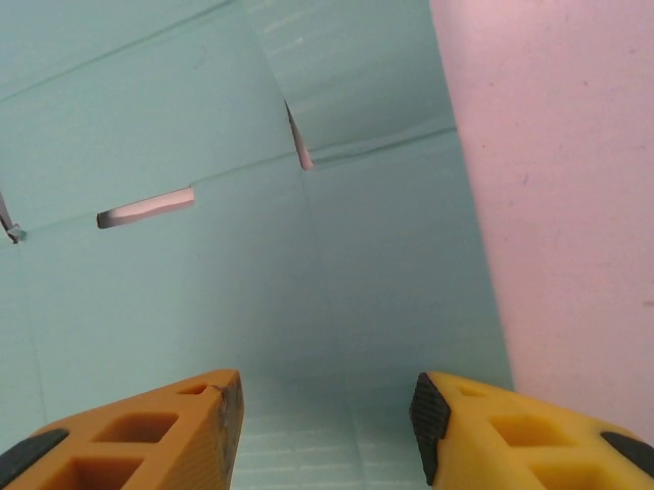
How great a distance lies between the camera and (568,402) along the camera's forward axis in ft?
0.275

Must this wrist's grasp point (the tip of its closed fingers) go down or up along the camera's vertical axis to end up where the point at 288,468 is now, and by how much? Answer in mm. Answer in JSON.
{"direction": "down", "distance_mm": 24}

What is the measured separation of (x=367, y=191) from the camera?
96 mm

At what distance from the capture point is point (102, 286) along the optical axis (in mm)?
124

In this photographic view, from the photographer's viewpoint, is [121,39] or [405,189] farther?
[121,39]

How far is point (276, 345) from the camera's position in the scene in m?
0.105

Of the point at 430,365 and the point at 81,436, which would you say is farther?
the point at 430,365

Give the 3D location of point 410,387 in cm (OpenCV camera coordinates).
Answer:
(1.9, 3.4, 9.4)

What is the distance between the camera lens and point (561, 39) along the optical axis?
8.3 centimetres

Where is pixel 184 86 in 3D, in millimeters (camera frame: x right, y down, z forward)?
(-41, -45, 112)

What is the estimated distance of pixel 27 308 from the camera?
13.6cm

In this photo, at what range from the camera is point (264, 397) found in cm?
10.8

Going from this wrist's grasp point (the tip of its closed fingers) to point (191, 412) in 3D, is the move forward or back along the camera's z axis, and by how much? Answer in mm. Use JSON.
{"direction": "back", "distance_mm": 22}

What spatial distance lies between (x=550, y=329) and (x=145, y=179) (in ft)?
0.372

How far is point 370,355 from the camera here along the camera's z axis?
0.097 m

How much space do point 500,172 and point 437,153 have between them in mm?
14

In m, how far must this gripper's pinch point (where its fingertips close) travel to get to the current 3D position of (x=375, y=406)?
0.011

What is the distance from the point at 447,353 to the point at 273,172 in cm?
6.2

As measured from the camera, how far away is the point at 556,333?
0.277 ft

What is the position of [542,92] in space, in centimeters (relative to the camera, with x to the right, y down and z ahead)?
(4.6, -3.3, 8.5)

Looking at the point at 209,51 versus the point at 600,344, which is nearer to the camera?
the point at 600,344

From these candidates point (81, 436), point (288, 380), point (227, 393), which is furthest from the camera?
point (288, 380)

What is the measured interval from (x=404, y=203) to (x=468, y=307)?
0.091 feet

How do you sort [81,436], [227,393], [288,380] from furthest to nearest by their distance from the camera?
[288,380] > [227,393] > [81,436]

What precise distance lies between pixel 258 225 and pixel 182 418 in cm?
5.1

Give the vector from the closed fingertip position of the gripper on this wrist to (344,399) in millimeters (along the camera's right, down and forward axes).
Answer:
(3, 3, 6)

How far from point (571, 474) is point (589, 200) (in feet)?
0.172
